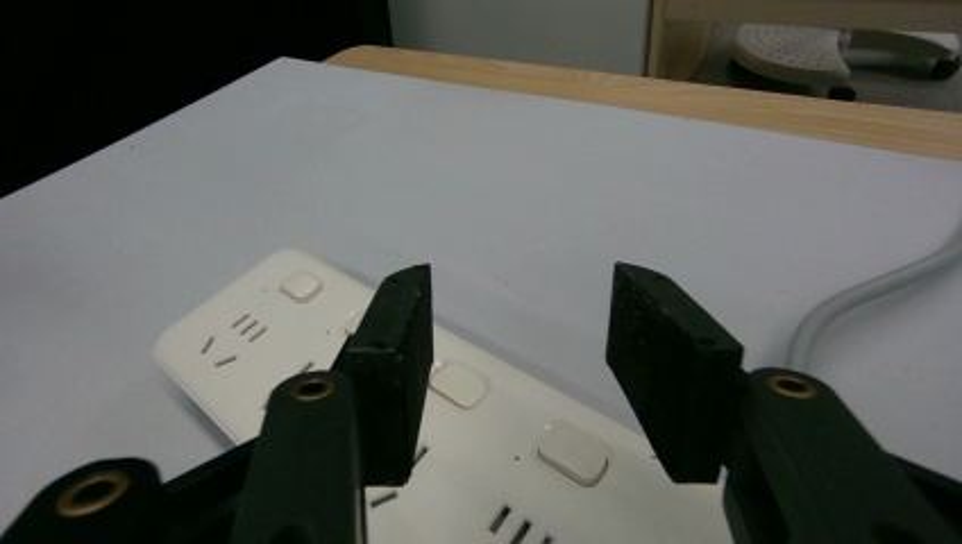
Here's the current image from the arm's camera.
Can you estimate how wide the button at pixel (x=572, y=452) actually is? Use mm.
12 mm

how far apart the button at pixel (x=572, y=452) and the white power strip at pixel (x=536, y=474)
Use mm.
11 mm

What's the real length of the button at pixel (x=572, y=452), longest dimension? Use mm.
18 mm

